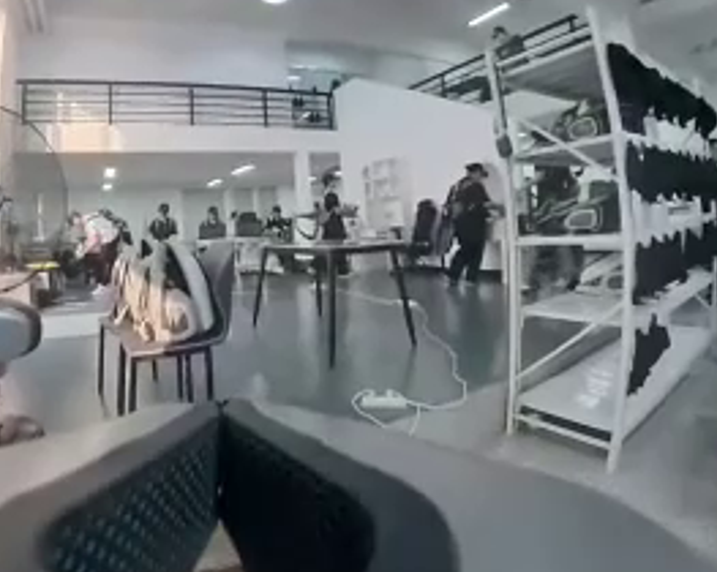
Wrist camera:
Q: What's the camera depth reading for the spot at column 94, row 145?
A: Approximately 5.09 metres.
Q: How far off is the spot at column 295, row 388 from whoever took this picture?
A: Approximately 2.19 metres.
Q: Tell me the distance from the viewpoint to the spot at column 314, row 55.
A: Approximately 6.46 metres.
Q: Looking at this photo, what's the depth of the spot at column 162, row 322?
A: Approximately 1.48 metres.
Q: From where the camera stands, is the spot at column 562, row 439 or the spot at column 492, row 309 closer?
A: The spot at column 562, row 439.
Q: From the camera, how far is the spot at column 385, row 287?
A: Approximately 5.24 metres.
